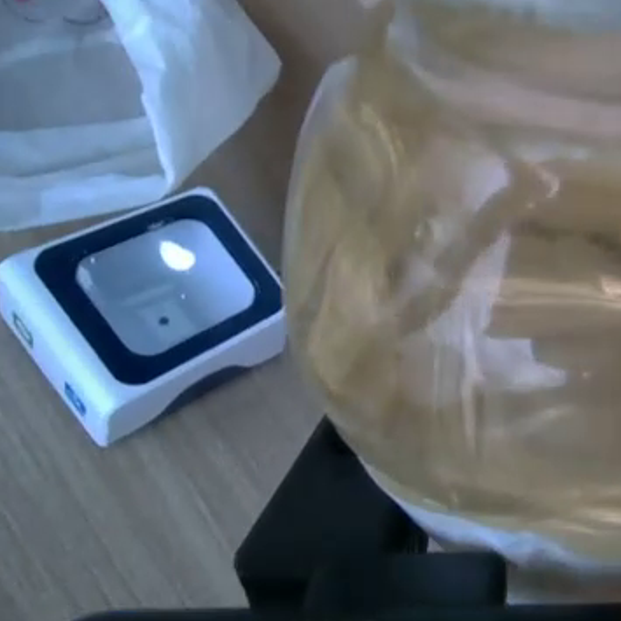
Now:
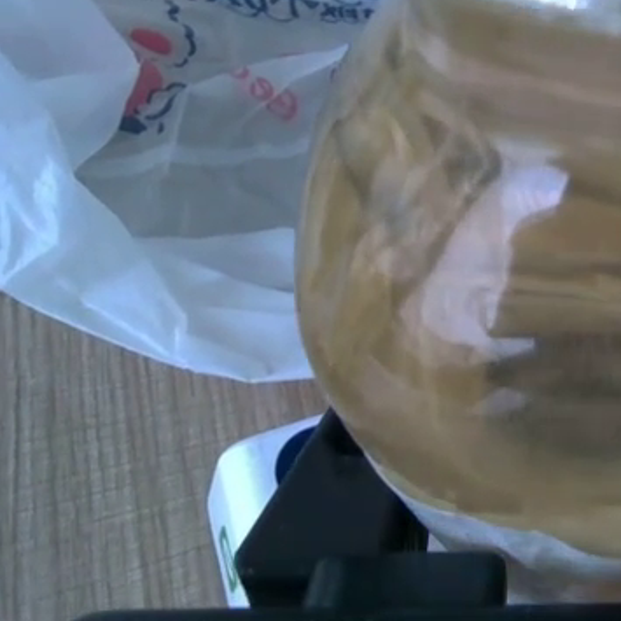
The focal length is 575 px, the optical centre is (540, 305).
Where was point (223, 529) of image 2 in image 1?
[14, 313]
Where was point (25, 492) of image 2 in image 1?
out of view
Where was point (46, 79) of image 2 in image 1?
out of view
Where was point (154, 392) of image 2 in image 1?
out of view
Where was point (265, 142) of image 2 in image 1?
out of view
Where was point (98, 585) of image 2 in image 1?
out of view
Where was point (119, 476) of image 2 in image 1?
out of view
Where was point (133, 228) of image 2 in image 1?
out of view
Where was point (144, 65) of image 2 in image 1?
out of view
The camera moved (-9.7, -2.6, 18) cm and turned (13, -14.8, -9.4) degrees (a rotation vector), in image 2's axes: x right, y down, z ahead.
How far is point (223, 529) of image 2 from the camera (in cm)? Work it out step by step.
In image 1: (14, 313)
Lens distortion: small
Without the rotation = (14, 313) rotated by (-13, 14.8, 9.4) degrees = (229, 371)
Shift in y = 371 - 529 = -158 px
Pixels from centre = 371 - 305 = 66 px
Depth = (focal length * move down - pixels from centre * move ahead) / shift = (575 * (-2.6) - 66 * 18) / (-158) = (-1495 - 1188) / (-158) = -2683 / (-158) = 17.0 cm
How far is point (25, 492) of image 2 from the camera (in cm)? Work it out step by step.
In image 1: out of view, so can't triangulate
Depth ≈ 17.3 cm
